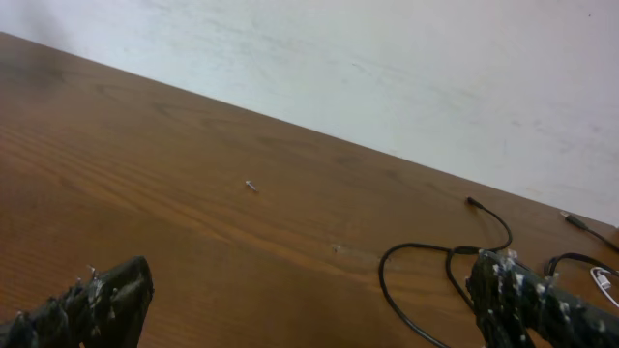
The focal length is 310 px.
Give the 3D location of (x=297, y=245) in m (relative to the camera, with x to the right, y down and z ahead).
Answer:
(-0.010, 0.080, 0.345)

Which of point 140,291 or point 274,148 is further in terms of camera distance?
point 274,148

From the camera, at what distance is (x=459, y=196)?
1.757 ft

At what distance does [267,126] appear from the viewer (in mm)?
586

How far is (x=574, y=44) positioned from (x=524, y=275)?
1.947 ft

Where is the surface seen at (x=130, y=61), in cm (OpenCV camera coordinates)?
(-35.9, -22.6, 63.3)

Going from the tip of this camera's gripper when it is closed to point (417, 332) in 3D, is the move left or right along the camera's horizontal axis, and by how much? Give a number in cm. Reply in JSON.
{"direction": "right", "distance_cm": 10.2}

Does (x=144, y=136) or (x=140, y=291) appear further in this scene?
(x=144, y=136)

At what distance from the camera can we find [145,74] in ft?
2.10

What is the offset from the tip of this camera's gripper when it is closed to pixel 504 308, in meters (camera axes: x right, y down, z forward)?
(0.051, 0.000, -0.015)

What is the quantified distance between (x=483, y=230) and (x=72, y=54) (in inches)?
33.13

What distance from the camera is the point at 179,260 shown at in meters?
0.29

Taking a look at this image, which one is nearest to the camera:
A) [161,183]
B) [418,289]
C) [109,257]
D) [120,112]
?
[109,257]

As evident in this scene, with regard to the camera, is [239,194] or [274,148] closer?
[239,194]

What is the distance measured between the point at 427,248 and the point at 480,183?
0.30 meters

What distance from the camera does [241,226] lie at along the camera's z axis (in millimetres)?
347

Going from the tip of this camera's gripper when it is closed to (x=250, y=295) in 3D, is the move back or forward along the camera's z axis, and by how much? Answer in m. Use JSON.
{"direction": "forward", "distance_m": 0.184}

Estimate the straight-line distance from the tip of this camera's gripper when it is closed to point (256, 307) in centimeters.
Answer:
19.7

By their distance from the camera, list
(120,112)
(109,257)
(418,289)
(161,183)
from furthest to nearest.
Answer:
1. (120,112)
2. (161,183)
3. (418,289)
4. (109,257)

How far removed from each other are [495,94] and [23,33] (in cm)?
93.3

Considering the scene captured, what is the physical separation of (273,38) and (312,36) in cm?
7.2

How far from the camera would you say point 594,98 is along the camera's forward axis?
51.4 centimetres

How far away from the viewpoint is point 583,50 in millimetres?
487

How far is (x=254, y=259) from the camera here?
31.4 cm

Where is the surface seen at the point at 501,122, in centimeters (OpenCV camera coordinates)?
(34.9, -9.0, 55.8)

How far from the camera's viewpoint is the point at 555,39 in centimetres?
48.7

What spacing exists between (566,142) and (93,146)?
0.76 m
